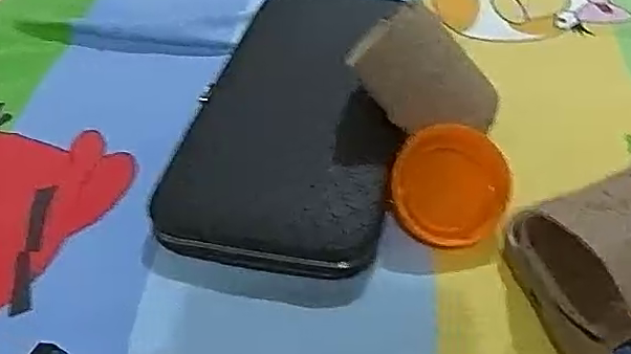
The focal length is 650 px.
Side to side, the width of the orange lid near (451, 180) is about 4.0 cm.
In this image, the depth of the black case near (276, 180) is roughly 22.1 cm.
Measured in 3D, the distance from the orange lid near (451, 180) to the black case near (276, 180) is 5.9 cm.
